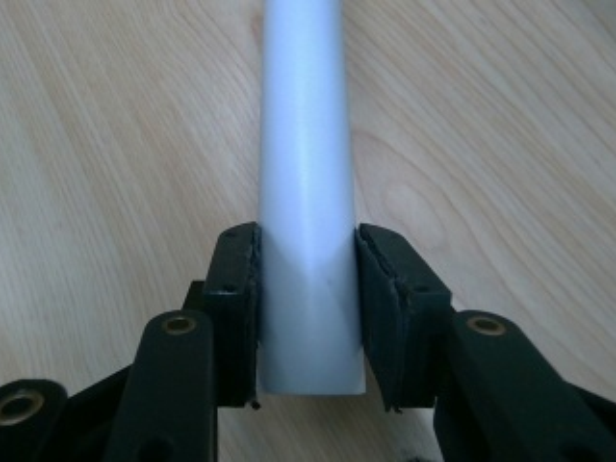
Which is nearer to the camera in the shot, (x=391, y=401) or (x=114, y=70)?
(x=391, y=401)

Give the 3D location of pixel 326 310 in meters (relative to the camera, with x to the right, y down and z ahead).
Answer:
(0.004, 0.017, 0.090)

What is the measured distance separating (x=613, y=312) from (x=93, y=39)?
7.36 inches

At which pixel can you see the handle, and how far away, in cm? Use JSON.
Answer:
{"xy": [308, 239], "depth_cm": 9.2}

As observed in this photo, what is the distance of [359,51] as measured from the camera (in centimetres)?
14.2

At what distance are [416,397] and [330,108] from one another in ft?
0.211

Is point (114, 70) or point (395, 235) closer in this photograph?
point (395, 235)

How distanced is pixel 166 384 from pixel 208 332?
13 millimetres

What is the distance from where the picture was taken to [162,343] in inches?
2.49

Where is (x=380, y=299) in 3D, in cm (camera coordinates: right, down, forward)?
(1.4, 1.3, 8.4)

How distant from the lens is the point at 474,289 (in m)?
0.121

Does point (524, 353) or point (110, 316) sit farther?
point (110, 316)

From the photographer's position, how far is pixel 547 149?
0.131 m

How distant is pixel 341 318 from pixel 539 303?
63 millimetres

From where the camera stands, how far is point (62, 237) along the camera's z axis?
0.417 feet

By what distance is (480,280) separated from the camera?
122mm

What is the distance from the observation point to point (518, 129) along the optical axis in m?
0.133

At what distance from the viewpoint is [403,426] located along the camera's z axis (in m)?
0.113
